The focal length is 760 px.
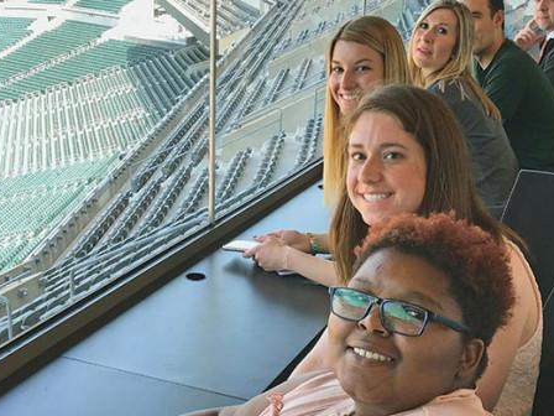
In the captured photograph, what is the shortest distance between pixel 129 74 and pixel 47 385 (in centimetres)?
325

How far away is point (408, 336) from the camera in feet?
2.20

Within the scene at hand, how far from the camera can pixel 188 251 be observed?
1733 mm

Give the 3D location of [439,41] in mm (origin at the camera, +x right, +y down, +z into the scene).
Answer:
(424, -435, 2026)

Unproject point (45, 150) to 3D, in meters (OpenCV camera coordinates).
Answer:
(-1.52, -0.38, 4.93)

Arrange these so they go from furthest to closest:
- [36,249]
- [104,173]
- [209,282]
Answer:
[104,173], [36,249], [209,282]

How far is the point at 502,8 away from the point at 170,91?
1627 mm

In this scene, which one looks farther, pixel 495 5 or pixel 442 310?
pixel 495 5

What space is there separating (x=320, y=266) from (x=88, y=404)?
0.58 m

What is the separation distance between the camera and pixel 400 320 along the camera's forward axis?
0.68m

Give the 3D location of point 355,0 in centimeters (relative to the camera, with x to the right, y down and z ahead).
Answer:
(35, -92, 341)

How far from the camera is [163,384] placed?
1.18 m

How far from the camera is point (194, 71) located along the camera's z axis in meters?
2.20

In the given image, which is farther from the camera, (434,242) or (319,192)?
(319,192)

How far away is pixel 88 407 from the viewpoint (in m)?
1.11

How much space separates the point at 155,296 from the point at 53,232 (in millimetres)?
1654

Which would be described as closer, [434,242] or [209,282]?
[434,242]

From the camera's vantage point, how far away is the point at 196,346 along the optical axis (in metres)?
1.33

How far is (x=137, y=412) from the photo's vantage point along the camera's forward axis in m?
1.09

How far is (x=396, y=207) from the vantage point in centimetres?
110

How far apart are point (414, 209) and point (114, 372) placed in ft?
1.77

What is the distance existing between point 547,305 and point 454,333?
1.35 ft

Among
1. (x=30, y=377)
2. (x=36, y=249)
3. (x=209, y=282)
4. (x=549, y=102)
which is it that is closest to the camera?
(x=30, y=377)
